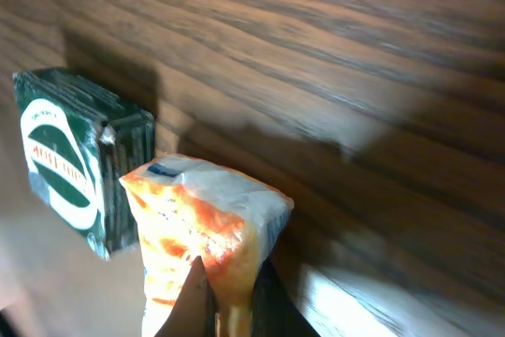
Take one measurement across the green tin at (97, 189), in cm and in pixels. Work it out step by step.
Physical size ≈ 7.7 cm
Endpoints: (78, 75), (109, 256)
Size in pixels = √((109 - 78)² + (256 - 75)²) = 184 px
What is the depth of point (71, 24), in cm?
13.2
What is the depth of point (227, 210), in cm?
7.4
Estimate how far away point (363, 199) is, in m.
0.08
